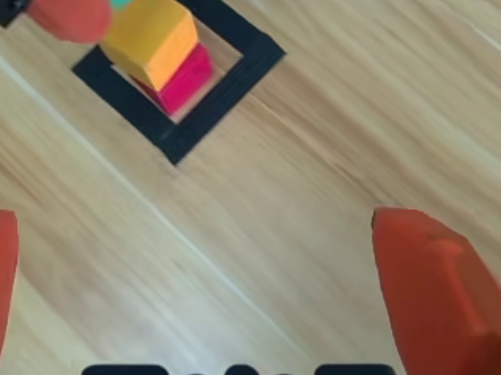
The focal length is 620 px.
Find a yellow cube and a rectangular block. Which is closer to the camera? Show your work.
Yellow cube: at (152, 35), depth ≈ 33.0 cm
Rectangular block: at (194, 73), depth ≈ 37.6 cm
Comparison: 33.0 < 37.6
Answer: yellow cube
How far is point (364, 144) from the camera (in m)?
0.377
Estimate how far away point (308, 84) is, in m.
0.390
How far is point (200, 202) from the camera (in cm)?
38.8
